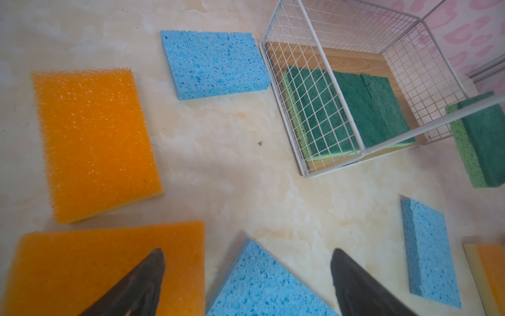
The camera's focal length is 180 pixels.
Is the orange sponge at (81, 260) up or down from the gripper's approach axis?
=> Down.
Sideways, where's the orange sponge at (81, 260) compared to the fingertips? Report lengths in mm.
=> Left: 108 mm.
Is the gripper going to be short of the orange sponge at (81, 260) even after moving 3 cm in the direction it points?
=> No.
